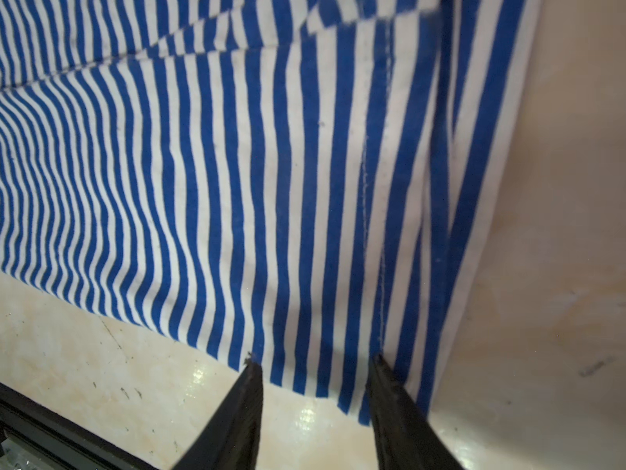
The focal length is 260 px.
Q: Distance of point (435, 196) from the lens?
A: 7.5cm, roughly.
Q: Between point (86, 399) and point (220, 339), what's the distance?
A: Roughly 15.5cm.
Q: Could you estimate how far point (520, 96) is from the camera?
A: Somewhere near 6.5cm.
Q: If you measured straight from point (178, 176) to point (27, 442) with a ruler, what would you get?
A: Roughly 33.0cm in a straight line.
